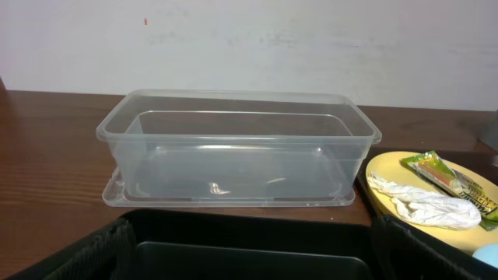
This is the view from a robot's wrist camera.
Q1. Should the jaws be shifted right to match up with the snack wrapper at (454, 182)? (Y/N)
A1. Y.

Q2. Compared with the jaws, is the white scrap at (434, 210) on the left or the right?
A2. right

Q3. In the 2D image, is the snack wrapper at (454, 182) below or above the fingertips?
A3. Above.

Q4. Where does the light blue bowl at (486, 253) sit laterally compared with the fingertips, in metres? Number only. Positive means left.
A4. -0.214

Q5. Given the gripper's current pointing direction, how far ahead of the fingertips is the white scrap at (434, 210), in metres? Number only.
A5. 0.162

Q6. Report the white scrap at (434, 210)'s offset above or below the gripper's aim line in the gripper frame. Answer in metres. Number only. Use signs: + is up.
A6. -0.135

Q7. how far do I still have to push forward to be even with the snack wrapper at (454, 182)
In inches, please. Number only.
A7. 8.9

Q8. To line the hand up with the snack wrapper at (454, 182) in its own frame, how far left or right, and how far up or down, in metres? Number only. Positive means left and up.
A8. [-0.292, -0.140]

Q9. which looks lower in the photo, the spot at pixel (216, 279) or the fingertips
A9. The spot at pixel (216, 279).

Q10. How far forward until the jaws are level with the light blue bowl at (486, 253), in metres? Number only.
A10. 0.089

